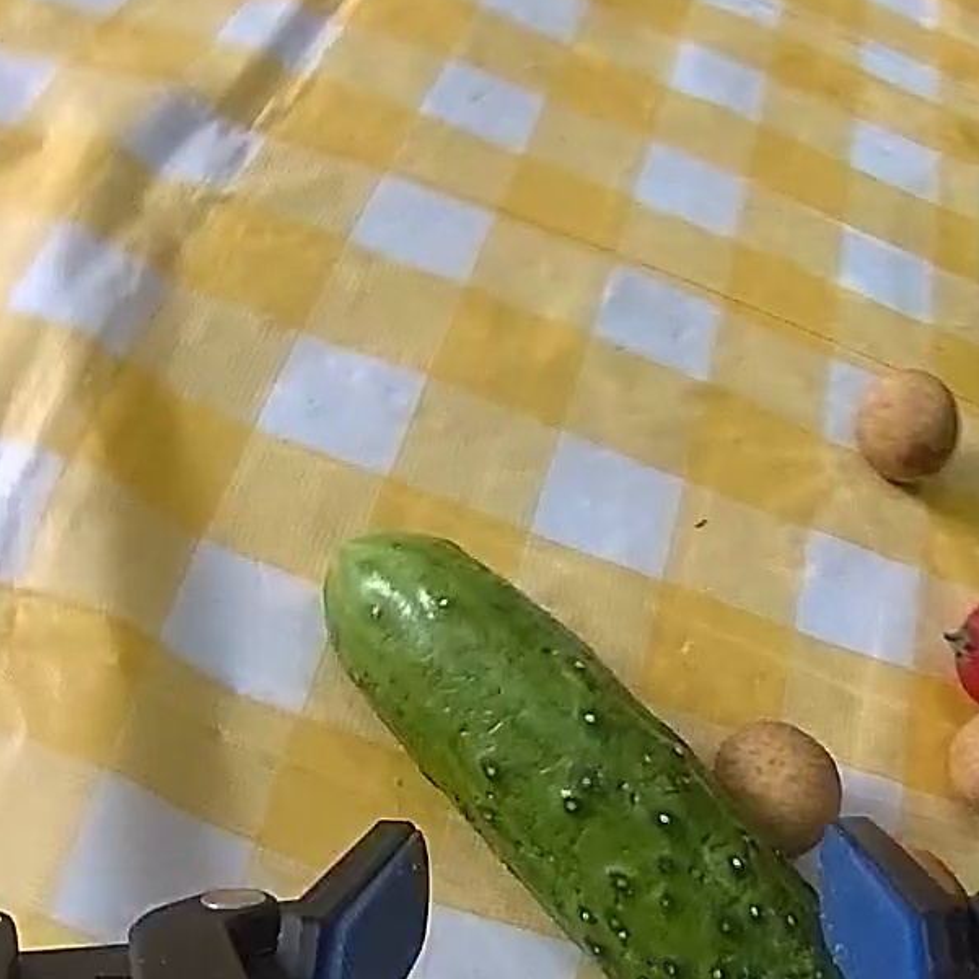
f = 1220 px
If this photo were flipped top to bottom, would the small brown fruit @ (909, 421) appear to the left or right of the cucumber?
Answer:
Right.
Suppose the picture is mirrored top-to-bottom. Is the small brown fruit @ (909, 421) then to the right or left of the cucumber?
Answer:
Right.
